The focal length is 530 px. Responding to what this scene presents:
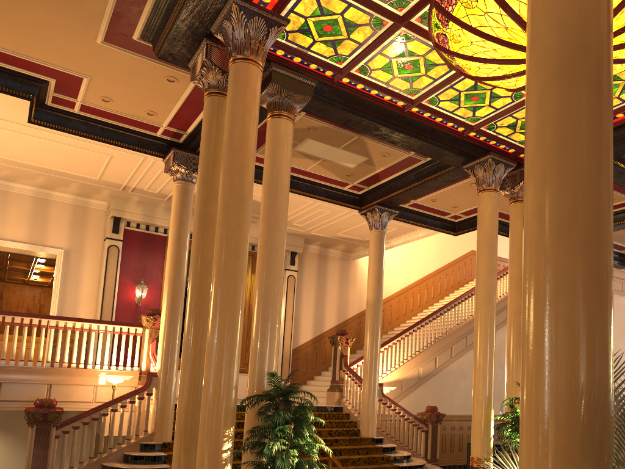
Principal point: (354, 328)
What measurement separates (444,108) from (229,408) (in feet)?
18.2

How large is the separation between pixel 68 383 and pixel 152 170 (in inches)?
187

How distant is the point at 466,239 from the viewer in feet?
67.2

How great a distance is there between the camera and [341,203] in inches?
457

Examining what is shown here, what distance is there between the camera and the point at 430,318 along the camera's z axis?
553 inches

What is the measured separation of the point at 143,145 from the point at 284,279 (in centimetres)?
684

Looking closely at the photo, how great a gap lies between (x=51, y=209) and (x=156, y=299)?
316 centimetres

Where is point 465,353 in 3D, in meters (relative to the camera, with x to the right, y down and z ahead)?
(3.10, 0.67, 14.76)

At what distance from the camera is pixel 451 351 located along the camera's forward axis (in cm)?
1446

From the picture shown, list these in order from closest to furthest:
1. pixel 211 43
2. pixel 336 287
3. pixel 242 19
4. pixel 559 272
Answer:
pixel 559 272, pixel 242 19, pixel 211 43, pixel 336 287

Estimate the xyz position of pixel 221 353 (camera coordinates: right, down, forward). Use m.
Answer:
(-1.32, 0.25, 5.28)

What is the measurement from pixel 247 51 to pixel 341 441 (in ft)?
23.9

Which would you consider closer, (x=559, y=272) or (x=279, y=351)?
(x=559, y=272)

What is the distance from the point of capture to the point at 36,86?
7.70m

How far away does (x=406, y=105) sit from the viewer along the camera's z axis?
7934 millimetres

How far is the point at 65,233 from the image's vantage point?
12759 millimetres

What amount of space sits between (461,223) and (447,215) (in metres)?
0.55

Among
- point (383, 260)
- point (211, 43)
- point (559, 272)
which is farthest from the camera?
point (383, 260)

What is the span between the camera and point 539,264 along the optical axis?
6.93ft

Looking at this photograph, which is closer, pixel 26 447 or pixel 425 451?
pixel 425 451

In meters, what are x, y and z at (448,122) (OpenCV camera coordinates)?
(1.44, -3.27, 8.41)

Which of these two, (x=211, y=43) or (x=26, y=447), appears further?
(x=26, y=447)

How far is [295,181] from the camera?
1091 centimetres
